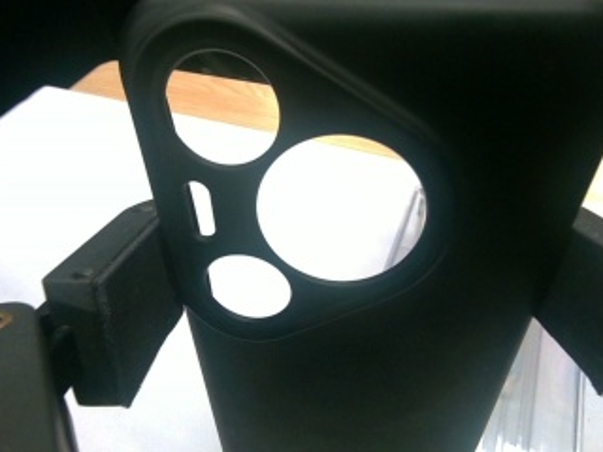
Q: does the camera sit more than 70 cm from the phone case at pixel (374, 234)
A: no
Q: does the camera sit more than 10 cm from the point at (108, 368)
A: no
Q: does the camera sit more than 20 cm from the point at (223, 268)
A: yes
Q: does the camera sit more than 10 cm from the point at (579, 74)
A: no
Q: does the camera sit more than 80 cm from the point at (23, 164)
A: no
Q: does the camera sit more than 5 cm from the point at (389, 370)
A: yes
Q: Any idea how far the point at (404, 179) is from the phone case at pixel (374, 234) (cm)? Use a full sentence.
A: The distance from the point at (404, 179) to the phone case at pixel (374, 234) is 6 cm.
